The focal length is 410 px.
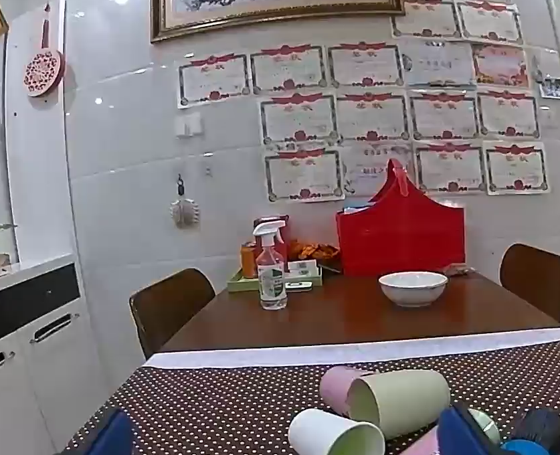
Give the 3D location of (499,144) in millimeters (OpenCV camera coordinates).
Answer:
(832, -350, 1407)

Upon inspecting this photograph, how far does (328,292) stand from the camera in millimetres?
1138

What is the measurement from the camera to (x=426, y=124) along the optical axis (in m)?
1.436

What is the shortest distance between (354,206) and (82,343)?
123.4cm

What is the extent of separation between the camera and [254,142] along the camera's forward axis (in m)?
1.510

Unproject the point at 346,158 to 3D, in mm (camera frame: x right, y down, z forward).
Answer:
(238, -256, 1480)

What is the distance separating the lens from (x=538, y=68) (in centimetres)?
135.5

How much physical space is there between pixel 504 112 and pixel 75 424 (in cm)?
209.7

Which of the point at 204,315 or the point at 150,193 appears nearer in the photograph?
the point at 204,315

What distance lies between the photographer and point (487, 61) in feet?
4.534

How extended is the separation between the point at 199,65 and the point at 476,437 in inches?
63.92

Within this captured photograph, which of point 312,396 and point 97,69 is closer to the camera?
point 312,396

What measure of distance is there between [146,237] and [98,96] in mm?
642

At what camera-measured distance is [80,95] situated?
156.7 cm

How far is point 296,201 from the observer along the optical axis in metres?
1.510

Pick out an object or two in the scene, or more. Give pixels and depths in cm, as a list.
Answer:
- blue cup (538, 443): 27.1 cm
- pale pink cup (337, 387): 47.4 cm
- white cup (337, 450): 34.7 cm
- beige cup (404, 400): 40.3 cm

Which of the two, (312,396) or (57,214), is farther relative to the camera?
(57,214)

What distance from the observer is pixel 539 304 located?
1011mm
